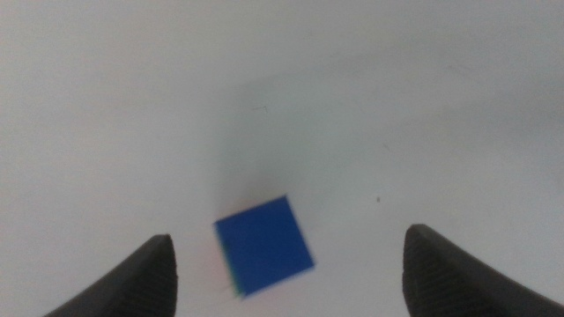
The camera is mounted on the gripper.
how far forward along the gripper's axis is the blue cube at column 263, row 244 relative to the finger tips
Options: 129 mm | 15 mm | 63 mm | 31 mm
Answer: 129 mm
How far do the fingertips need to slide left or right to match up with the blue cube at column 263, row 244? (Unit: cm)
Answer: Left: 1.6 cm
